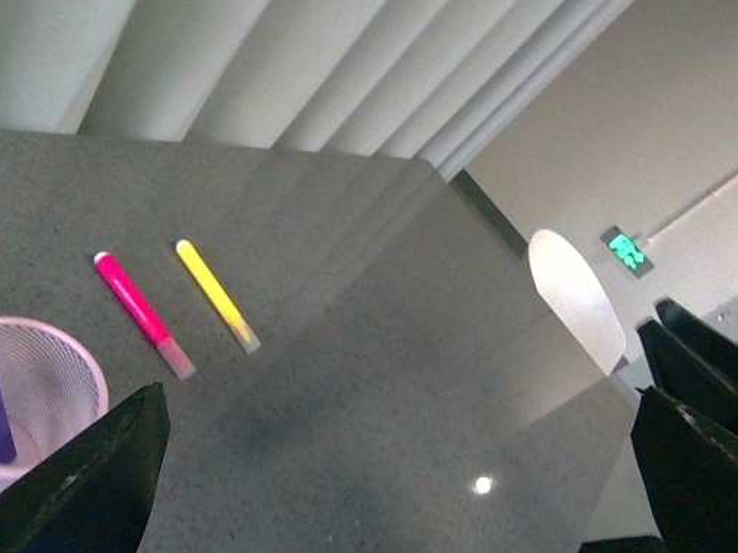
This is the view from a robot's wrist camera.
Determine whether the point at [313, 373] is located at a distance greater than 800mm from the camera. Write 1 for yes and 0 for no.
0
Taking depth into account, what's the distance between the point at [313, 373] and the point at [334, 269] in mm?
182mm
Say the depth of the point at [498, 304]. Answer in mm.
994mm
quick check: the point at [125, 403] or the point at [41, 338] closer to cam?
The point at [125, 403]
